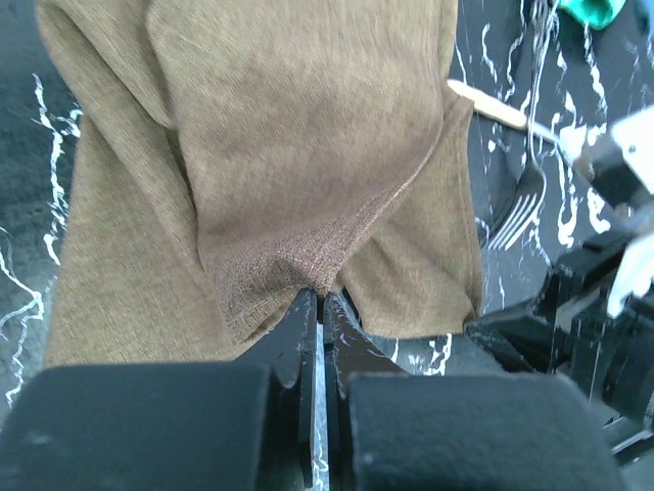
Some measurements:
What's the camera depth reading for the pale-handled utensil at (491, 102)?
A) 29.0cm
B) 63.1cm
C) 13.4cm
A)
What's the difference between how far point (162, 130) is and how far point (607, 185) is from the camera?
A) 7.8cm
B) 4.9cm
B)
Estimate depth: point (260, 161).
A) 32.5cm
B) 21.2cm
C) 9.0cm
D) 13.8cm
B)
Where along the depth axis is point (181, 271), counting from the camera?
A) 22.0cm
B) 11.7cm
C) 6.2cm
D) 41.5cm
A)
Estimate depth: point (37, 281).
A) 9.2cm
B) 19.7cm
B)
